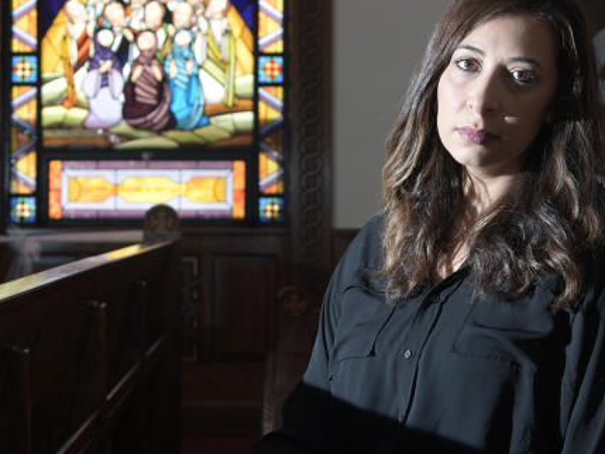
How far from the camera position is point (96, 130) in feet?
19.4

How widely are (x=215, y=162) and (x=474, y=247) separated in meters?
4.55

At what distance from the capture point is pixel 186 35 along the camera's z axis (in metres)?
5.94

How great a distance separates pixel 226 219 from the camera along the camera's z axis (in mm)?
6014

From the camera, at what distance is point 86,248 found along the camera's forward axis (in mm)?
5649

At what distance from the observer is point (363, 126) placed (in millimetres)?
5984

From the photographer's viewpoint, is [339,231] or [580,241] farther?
[339,231]

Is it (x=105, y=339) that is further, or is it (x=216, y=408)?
(x=216, y=408)

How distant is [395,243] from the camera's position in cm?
169

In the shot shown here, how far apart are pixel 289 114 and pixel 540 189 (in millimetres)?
4449

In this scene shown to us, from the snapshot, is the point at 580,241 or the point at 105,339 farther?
the point at 105,339

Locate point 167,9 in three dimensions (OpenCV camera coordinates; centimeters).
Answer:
(-82, -132, 592)

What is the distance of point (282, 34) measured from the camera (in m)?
5.99

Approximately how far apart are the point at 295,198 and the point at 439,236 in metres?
4.27

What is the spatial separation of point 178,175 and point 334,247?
40.8 inches

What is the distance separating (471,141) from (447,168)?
7.8 inches

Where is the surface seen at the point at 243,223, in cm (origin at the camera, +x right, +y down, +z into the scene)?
(-36, -2, 602)

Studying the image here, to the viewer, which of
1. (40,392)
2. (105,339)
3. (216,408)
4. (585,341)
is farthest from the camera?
(216,408)

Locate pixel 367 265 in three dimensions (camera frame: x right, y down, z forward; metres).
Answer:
(0.11, 0.07, 1.77)

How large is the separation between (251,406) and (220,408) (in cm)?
18

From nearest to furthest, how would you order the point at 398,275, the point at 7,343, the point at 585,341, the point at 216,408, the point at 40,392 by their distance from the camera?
1. the point at 585,341
2. the point at 398,275
3. the point at 7,343
4. the point at 40,392
5. the point at 216,408

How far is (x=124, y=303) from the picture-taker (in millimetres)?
3634

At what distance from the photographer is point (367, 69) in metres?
5.95
